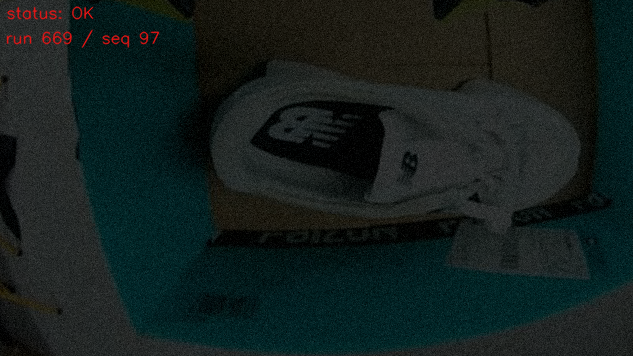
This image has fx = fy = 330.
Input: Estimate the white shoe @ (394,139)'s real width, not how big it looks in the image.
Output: 7.0 centimeters
